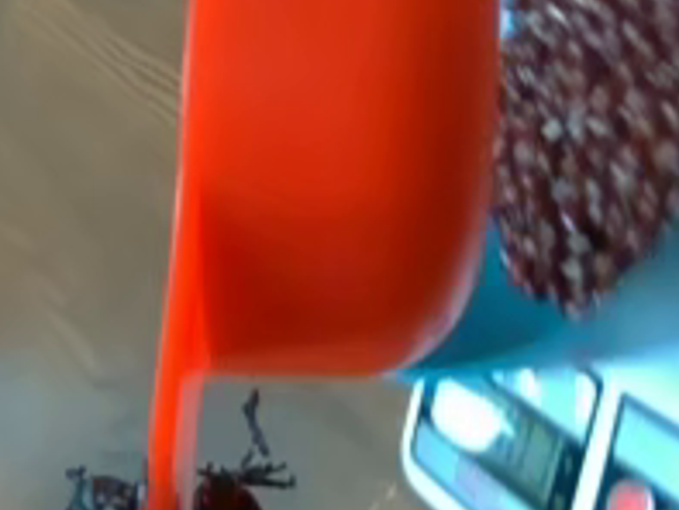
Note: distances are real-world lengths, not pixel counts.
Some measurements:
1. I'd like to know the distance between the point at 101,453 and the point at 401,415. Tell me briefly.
Around 9.9 inches.
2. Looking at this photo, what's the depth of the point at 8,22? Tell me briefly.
Close to 36.2 inches.
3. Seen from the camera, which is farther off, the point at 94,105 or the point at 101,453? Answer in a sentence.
The point at 94,105 is the more distant one.
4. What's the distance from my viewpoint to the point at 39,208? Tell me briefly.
Looks like 29.5 inches.
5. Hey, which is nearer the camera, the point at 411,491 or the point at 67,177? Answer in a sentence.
It's the point at 411,491.
